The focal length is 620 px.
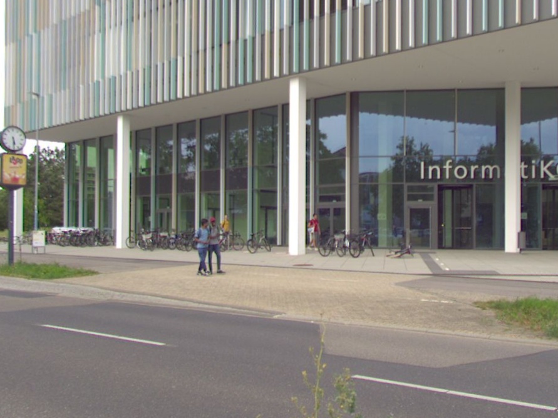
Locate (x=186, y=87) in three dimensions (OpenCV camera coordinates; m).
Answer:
(-4.87, -6.21, 33.30)

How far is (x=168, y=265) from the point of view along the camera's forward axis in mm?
25768

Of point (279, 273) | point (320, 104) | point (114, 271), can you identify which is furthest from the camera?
point (320, 104)

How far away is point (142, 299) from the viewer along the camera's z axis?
597 inches

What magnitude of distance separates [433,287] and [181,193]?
92.6 ft

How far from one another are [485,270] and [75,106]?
3016 cm

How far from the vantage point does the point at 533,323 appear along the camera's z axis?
9778 millimetres

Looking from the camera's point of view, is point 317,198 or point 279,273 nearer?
point 279,273

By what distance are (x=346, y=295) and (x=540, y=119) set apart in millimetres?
28931

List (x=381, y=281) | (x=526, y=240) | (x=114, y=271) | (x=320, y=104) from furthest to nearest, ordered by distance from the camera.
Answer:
(x=320, y=104) → (x=526, y=240) → (x=114, y=271) → (x=381, y=281)

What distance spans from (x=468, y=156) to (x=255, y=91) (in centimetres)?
1101

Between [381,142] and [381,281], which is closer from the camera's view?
[381,281]

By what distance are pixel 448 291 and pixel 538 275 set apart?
5.53 m

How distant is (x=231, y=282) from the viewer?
18.1 metres

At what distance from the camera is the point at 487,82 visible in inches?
1142

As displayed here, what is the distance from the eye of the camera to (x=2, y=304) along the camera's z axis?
13.8 m

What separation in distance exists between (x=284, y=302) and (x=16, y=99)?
40510 mm

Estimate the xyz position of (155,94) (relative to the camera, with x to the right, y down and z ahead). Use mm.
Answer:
(-6899, -6224, 35486)

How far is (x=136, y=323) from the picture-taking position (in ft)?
35.1

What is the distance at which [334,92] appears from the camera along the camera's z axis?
3146 centimetres

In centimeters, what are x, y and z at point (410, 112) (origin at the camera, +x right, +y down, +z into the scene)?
(778, -551, 3655)

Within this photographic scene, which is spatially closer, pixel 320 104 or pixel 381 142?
pixel 381 142

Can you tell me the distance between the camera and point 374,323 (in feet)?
35.1
